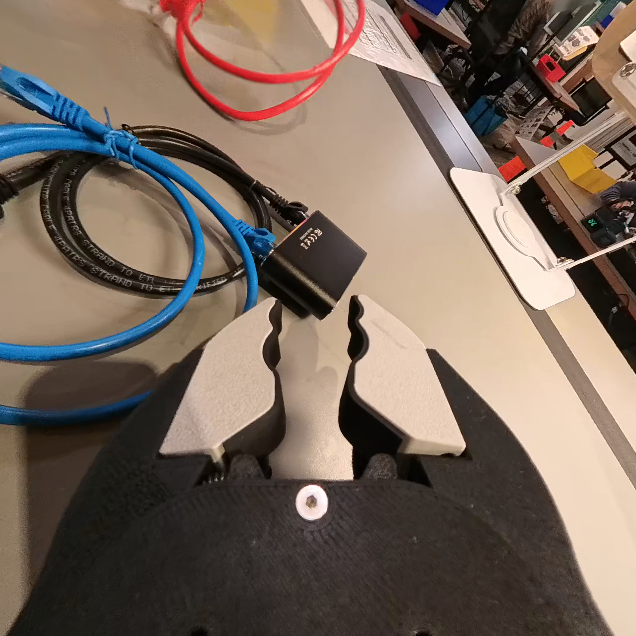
### i need the depth for pixel (589, 571)
A) 42.8 cm
B) 20.3 cm
C) 62.2 cm
D) 29.4 cm
B

### depth of pixel (121, 515)
A) 15.1 cm
B) 5.1 cm
C) 8.8 cm
D) 3.0 cm
B

### Pixel (453, 111) is how far from the camera?
A) 76.6 cm
B) 31.3 cm
C) 48.9 cm
D) 20.0 cm
C

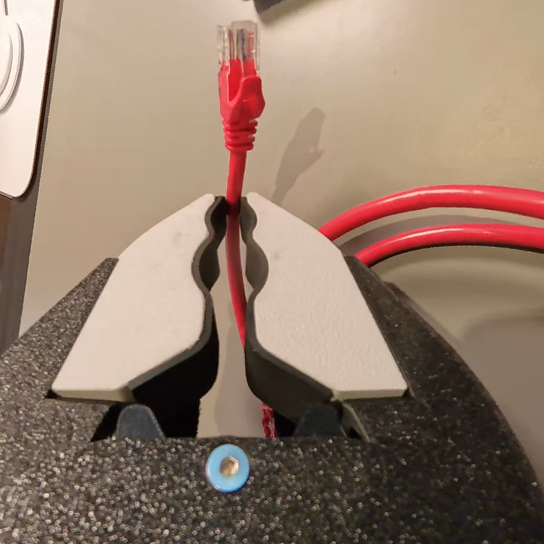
### i need the depth for pixel (113, 301)
A) 1.6 cm
B) 2.7 cm
C) 7.9 cm
D) 4.6 cm
C

### depth of pixel (349, 167)
A) 26.4 cm
B) 13.8 cm
B

### Pixel (95, 79) is how far from the camera?
A) 42.1 cm
B) 11.1 cm
C) 21.7 cm
C

